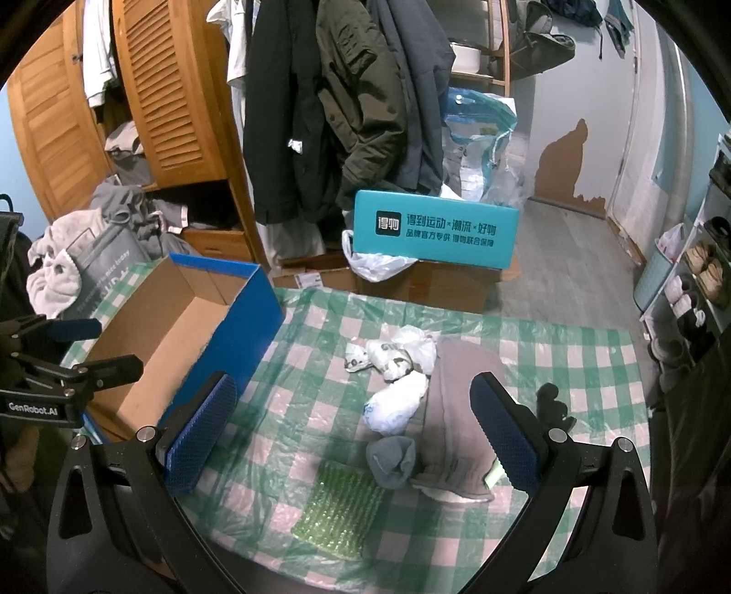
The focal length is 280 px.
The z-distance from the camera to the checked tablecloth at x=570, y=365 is 32 cm.
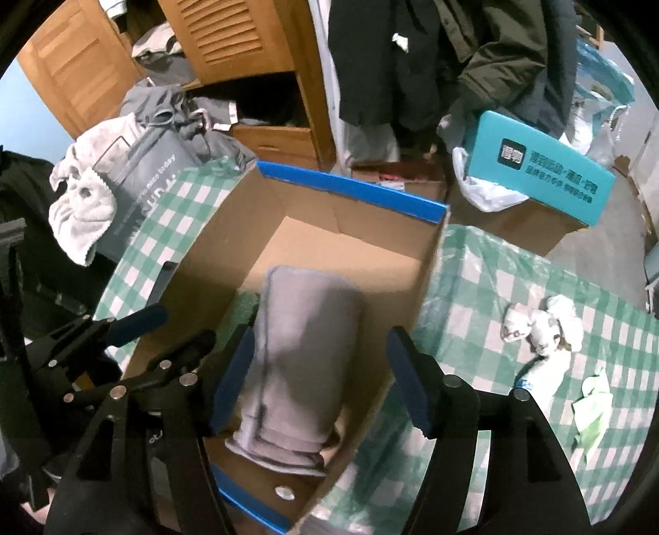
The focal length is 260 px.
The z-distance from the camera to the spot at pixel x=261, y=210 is 32 cm.
